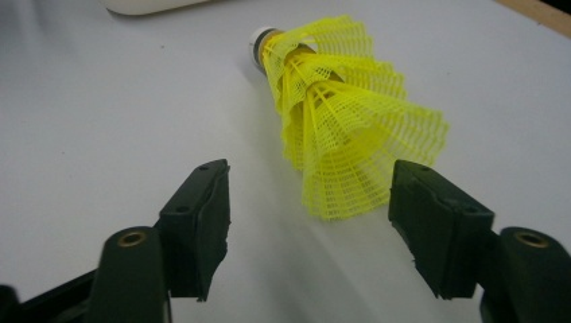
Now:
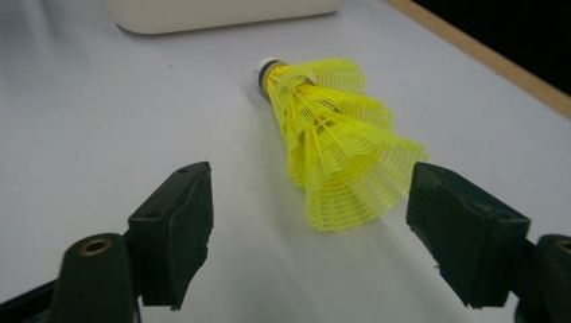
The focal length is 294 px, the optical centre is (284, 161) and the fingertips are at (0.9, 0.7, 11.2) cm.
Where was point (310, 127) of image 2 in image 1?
[306, 100]
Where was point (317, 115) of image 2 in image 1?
[314, 86]
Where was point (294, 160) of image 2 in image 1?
[293, 140]
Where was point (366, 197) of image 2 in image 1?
[379, 177]
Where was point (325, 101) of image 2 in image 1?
[320, 68]
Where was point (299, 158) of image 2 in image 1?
[300, 137]
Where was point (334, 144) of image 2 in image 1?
[331, 118]
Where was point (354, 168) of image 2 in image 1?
[364, 145]
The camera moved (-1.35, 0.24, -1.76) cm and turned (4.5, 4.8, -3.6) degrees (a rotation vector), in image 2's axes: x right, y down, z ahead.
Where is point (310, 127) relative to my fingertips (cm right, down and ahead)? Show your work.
Match in image 1: (306, 100)
Lens distortion: small
With the camera's turn undone = (306, 100) rotated by (-4.5, -4.8, 3.6) degrees = (284, 125)
Shift in x = 284 − 310 = -26 px
Pixels from centre = 284 − 284 = 0 px
Depth = (focal length × move right − pixels from centre × move ahead) ÷ shift = (294 × (-1.35) − 0 × (-1.76)) ÷ (-26) = (-396.9 − 0) ÷ (-26) = -396.9 ÷ (-26) = 15.3 cm
Right of the camera = (x − centre x) × depth ÷ focal length = (310 − 284) × 15.3 ÷ 294 = 1.4 cm
Down from the camera = (y − centre y) × depth ÷ focal length = (127 − 161) × 15.3 ÷ 294 = -1.8 cm
Offset = (right, down, depth) − fingertips = (1.4, -1.8, 15.3) − (0.9, 0.7, 11.2) = (0.5, -2.5, 4.1) cm
Would closing now pinch that exact spot? no
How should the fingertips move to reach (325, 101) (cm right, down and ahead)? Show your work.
Match in image 1: (320, 68)
Lens distortion: small
With the camera's turn undone = (320, 68) rotated by (-4.5, -4.8, 3.6) degrees = (300, 95)
Shift in x = 300 − 325 = -25 px
Pixels from centre = 300 − 284 = 16 px
Depth = (focal length × move right − pixels from centre × move ahead) ÷ shift = (294 × (-1.35) − 16 × (-1.76)) ÷ (-25) = (-396.9 − (-28.16)) ÷ (-25) = -368.74 ÷ (-25) = 14.7 cm
Right of the camera = (x − centre x) × depth ÷ focal length = (325 − 284) × 14.7 ÷ 294 = 2.0 cm
Down from the camera = (y − centre y) × depth ÷ focal length = (101 − 161) × 14.7 ÷ 294 = -3.0 cm
Offset = (right, down, depth) − fingertips = (2.0, -3.0, 14.7) − (0.9, 0.7, 11.2) = (1.1, -3.7, 3.5) cm
Would closing now pinch that exact spot? no
